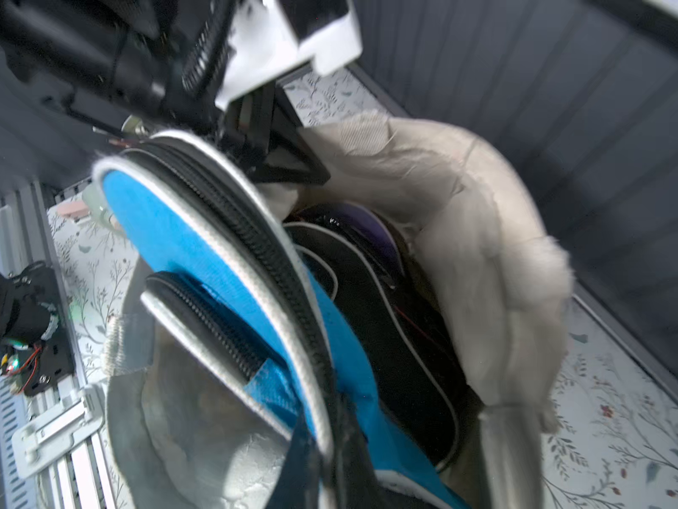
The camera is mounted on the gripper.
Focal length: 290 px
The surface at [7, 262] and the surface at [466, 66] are 87 cm apart.
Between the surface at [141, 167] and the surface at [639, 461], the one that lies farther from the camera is the surface at [639, 461].
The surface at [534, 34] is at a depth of 36 cm.
